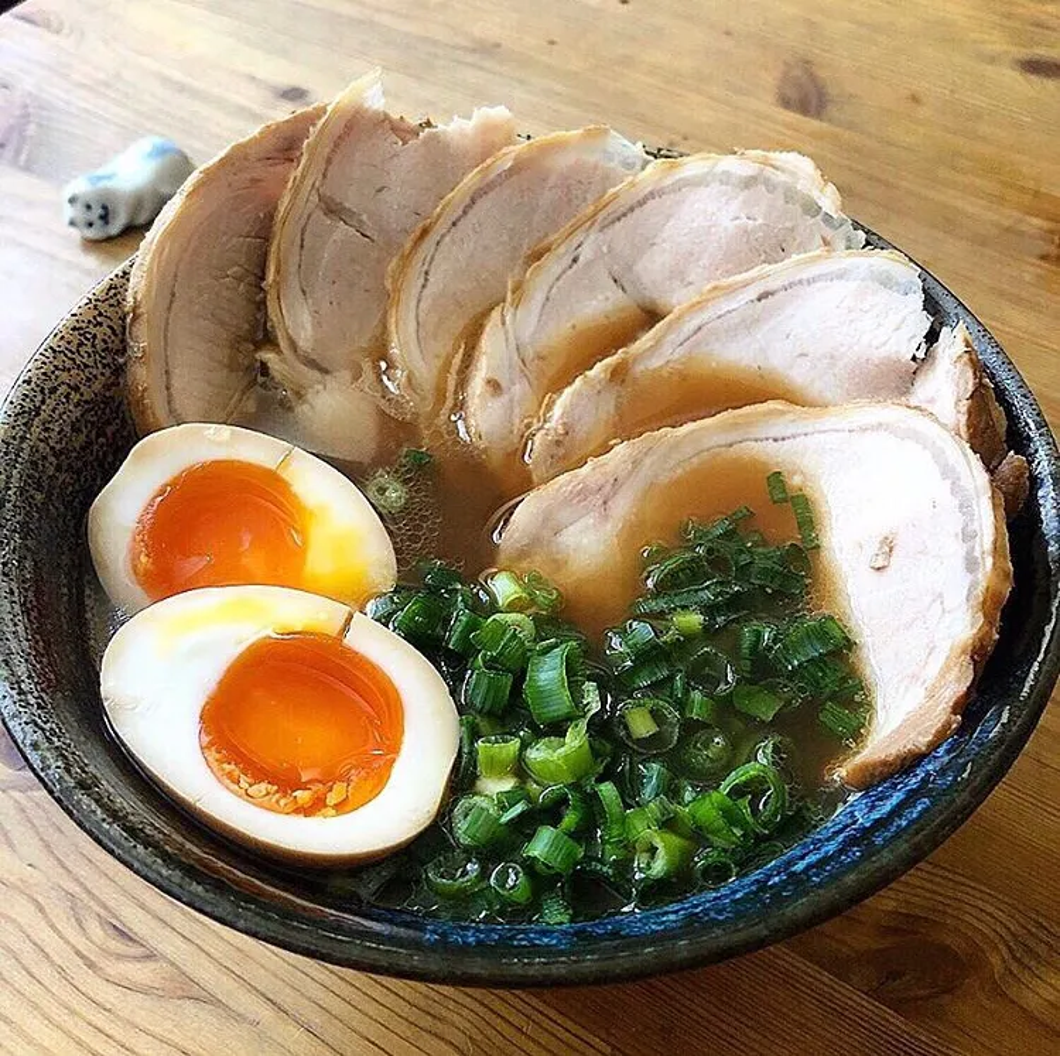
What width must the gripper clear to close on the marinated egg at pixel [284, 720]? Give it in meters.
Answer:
0.039 m
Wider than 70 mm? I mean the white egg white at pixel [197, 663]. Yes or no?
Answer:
No
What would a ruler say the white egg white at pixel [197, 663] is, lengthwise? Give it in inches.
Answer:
2.2 in
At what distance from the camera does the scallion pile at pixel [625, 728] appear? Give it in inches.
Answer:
11.7 in
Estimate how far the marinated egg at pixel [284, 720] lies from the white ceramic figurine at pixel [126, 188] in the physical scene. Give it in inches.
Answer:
6.3 in
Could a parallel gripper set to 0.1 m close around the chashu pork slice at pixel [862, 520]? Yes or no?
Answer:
Yes
